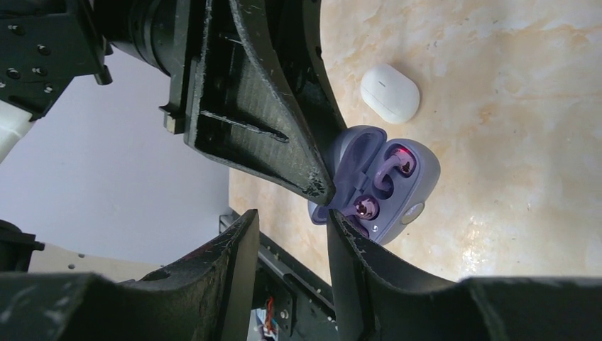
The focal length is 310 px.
(1) how far away is the spot at (317,69) from the camera in this shot
(Unit: cm) Tell me briefly.
Solution: About 17.6 cm.
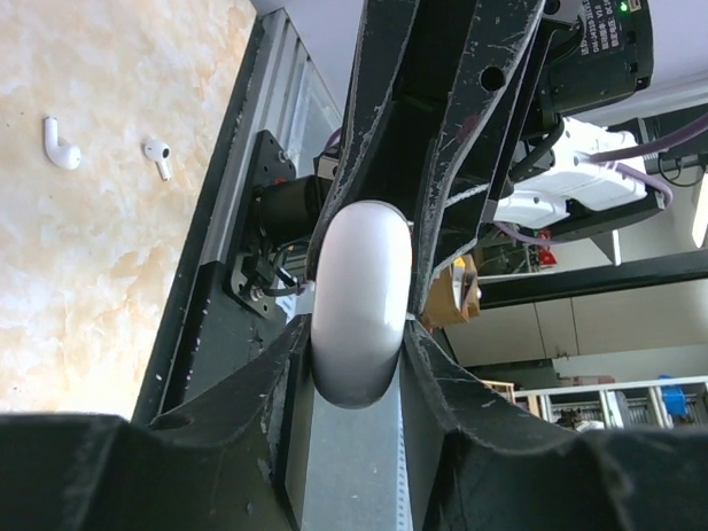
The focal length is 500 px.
(2) how far away is the spot at (248,335) from the camera in this shot
(Unit: cm) Tell me briefly.
Solution: About 44.2 cm.
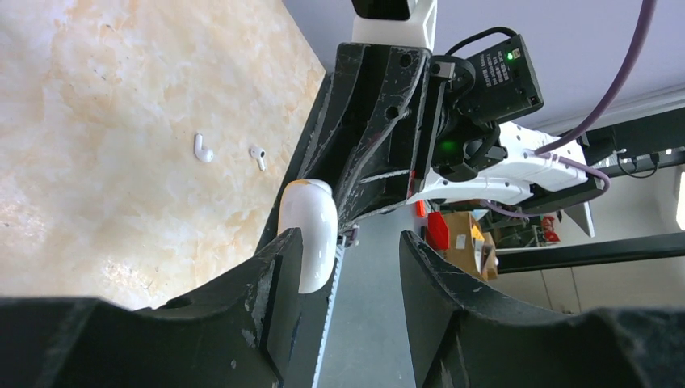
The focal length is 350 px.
(3) how far away is the spot at (588,56) from the camera in this shot
(Unit: cm) Tell me briefly.
Solution: About 61.7 cm.
